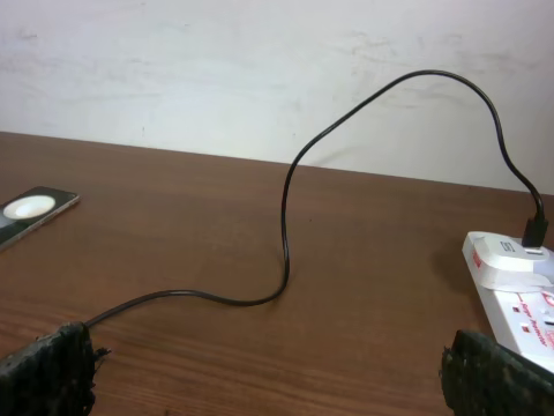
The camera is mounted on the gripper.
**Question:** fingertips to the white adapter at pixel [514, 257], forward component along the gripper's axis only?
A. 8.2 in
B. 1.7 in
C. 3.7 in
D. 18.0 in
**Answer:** A.

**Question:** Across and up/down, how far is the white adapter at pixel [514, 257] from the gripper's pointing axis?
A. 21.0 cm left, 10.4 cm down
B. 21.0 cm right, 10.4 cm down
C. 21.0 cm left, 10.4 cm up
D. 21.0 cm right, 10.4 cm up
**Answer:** B.

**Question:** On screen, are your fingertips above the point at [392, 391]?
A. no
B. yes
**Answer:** B.

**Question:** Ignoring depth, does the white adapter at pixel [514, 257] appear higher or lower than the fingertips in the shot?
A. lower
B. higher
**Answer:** B.

